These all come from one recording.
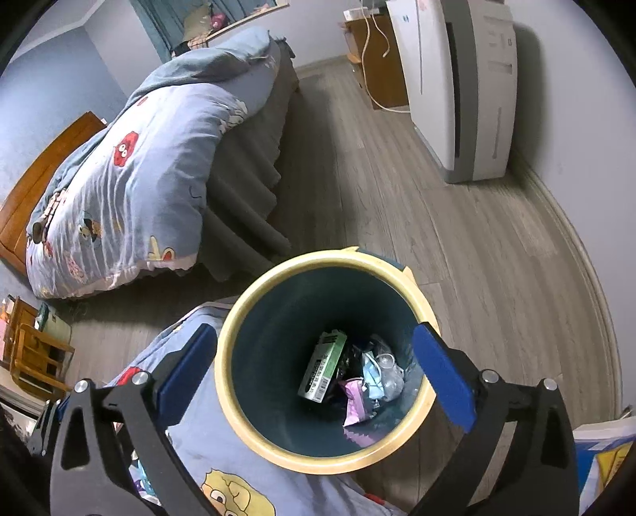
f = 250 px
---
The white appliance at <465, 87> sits 38.7 centimeters from the camera.
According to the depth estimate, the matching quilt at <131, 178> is 29.6 centimeters from the camera.
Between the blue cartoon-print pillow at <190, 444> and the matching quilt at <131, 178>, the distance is 41.4 centimeters.
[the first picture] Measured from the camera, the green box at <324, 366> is 37.9 centimeters away.
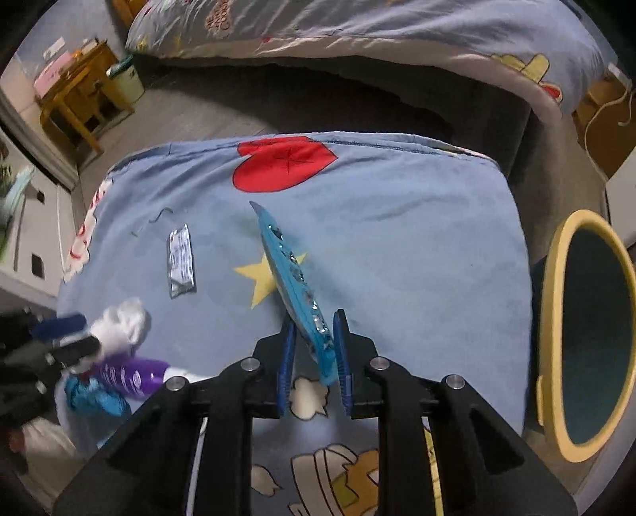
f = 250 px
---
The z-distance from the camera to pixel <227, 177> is 20.3 centimeters.
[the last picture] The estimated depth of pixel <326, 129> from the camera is 54.1 centimeters.
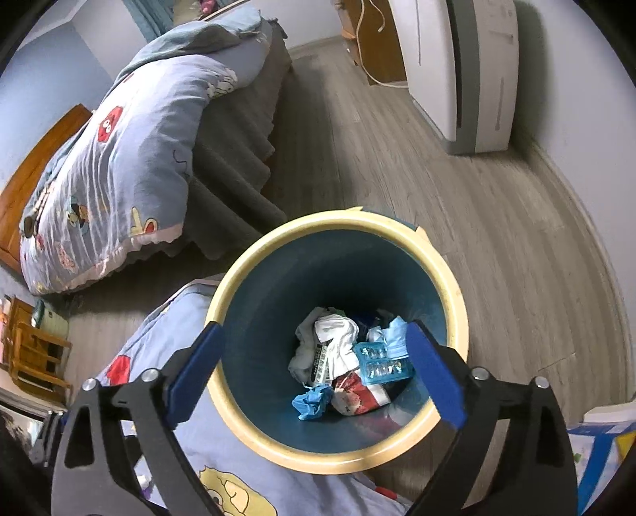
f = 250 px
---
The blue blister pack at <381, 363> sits 32.4 centimeters from the camera.
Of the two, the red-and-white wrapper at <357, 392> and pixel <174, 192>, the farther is the red-and-white wrapper at <357, 392>.
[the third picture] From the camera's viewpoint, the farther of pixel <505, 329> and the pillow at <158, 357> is pixel <505, 329>.
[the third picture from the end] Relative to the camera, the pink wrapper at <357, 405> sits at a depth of 36.0 centimeters.
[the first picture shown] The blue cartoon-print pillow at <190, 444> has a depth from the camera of 23.9 centimeters.
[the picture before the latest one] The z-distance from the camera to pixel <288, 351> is 8.8 centimeters.
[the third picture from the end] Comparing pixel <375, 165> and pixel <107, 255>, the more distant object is pixel <375, 165>.
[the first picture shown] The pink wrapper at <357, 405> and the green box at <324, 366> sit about 9.3 centimeters from each other.
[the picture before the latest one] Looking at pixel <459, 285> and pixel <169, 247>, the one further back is pixel <169, 247>.
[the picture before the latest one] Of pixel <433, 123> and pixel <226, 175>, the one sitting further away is pixel <433, 123>.
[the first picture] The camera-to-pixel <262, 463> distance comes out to 20.6 centimeters.
